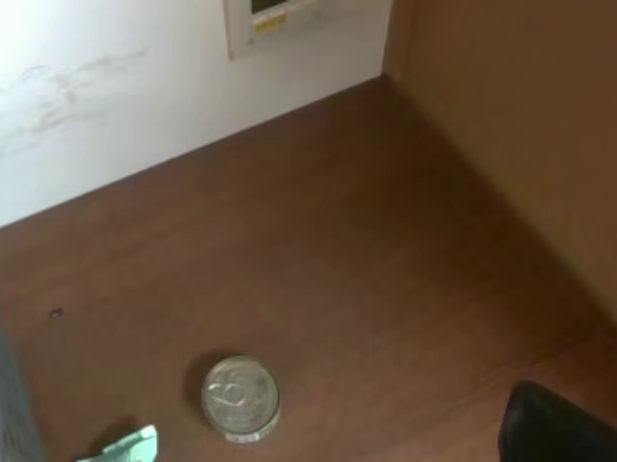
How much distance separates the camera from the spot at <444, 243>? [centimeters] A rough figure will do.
73
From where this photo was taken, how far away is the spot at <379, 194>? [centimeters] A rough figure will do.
76
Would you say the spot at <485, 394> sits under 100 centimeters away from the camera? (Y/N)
Y.
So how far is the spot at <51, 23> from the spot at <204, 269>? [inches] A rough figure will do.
12
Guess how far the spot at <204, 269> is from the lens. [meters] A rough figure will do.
0.69
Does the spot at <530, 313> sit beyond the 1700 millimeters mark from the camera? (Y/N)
N.
